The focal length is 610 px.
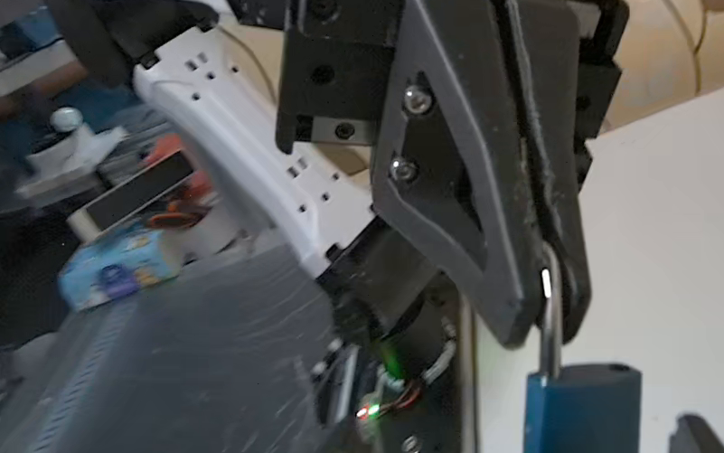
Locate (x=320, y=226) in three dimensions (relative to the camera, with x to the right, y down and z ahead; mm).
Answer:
(-27, -3, 493)

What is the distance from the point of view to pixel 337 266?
488mm

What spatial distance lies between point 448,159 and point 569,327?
6.2cm

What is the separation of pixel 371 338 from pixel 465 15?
0.40 m

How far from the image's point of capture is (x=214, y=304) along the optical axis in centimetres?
84.1

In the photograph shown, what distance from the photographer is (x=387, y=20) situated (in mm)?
156

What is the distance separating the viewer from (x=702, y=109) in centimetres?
62.8

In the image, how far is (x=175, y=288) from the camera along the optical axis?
2.999 ft

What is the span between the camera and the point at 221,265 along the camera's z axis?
903 millimetres

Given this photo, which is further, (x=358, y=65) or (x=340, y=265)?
(x=340, y=265)

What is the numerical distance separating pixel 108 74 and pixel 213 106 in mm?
69

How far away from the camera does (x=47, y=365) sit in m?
0.93

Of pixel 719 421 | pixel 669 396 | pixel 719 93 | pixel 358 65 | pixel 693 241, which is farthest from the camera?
pixel 719 93

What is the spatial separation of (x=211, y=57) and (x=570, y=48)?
1.282ft

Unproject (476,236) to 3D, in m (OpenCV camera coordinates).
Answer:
(0.028, 0.002, 0.148)

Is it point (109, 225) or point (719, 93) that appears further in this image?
point (109, 225)

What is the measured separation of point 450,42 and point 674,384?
39.9 centimetres

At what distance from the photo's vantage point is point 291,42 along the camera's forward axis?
16.8cm

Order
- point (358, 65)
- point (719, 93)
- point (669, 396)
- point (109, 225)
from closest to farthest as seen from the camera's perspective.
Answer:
point (358, 65) → point (669, 396) → point (719, 93) → point (109, 225)

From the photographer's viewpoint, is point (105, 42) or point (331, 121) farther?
point (105, 42)

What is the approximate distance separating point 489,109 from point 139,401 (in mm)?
708

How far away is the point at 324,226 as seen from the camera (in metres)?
0.49

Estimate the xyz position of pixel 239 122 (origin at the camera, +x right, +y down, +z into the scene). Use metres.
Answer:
(-0.087, -0.076, 0.486)
